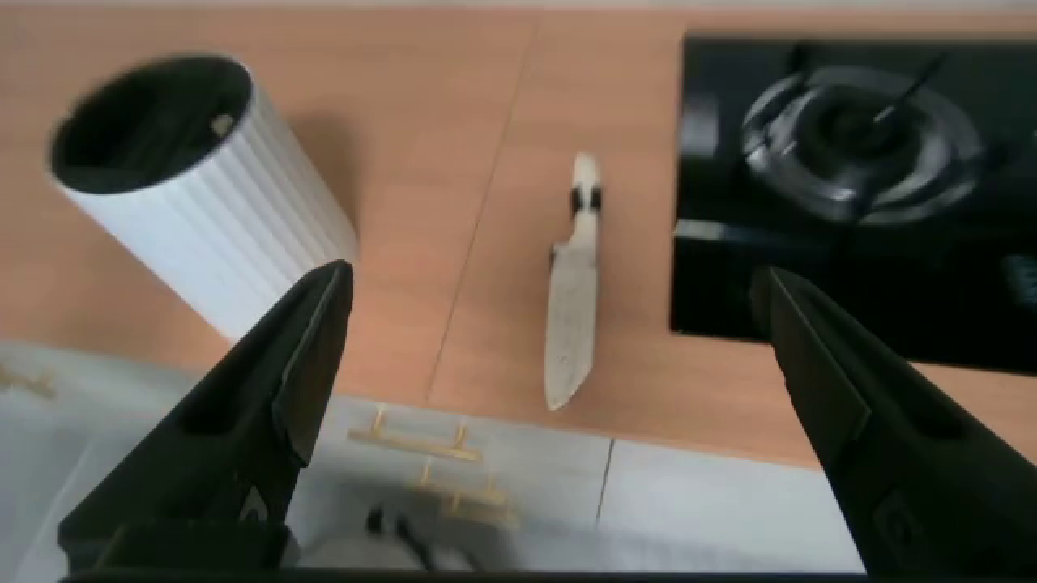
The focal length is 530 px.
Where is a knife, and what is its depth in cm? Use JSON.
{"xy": [574, 253], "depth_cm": 47.2}
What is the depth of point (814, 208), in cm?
47.7
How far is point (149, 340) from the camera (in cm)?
48.0
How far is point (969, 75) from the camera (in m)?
0.535
